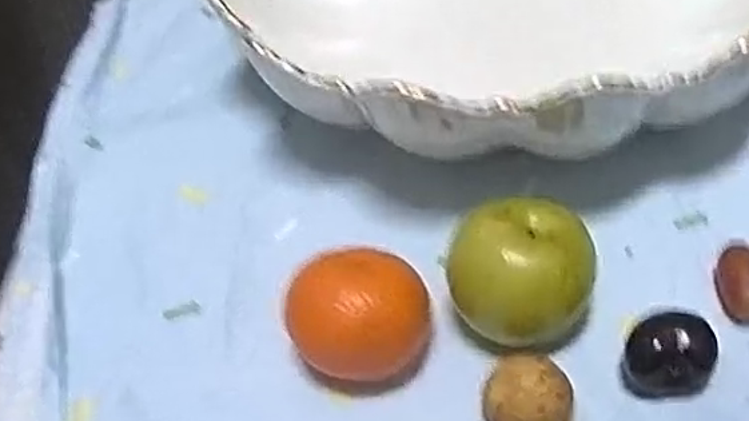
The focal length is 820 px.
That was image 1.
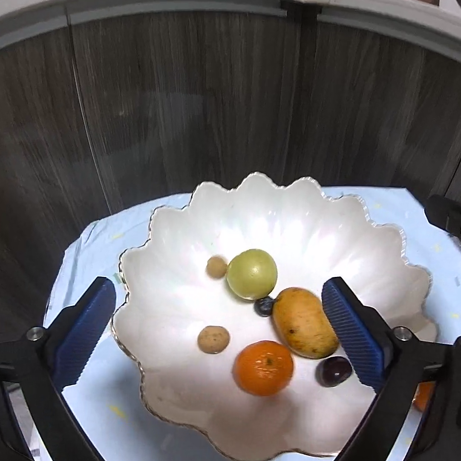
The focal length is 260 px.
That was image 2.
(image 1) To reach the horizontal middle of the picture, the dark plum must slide left.
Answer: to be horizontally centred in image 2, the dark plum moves left.
